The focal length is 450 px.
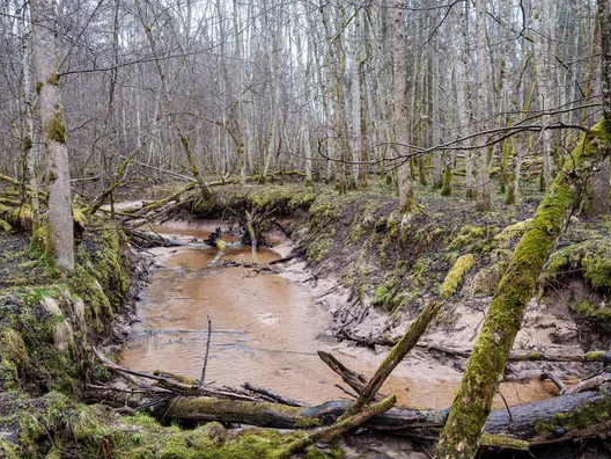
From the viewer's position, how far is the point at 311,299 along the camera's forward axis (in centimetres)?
974

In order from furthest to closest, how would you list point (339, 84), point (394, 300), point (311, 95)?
point (311, 95) > point (339, 84) > point (394, 300)

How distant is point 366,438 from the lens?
365cm

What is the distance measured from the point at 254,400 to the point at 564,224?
2.92 m

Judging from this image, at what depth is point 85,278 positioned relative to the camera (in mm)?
6814

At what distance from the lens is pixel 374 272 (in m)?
9.25

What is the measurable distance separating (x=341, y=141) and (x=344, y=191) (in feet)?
7.95

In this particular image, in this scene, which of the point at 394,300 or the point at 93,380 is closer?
the point at 93,380

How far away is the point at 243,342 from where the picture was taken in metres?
7.35

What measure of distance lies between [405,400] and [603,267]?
9.70 ft

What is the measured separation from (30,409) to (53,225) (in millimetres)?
3603

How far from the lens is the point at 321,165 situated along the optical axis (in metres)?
23.0

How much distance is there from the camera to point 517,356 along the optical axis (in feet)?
14.7

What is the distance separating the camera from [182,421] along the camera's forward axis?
161 inches

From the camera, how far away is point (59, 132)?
612cm

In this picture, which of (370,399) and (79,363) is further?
(79,363)

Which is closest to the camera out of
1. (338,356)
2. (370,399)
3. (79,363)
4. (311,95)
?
(370,399)

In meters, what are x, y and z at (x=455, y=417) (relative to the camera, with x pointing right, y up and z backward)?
(0.94, -1.18, -2.83)

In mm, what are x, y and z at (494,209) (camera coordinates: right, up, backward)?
(3988, 428, -9521)

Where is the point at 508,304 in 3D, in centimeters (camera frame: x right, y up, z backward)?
(137, -50, -304)

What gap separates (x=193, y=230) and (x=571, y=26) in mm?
23961

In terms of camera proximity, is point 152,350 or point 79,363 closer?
point 79,363

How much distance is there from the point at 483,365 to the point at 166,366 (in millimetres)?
4722
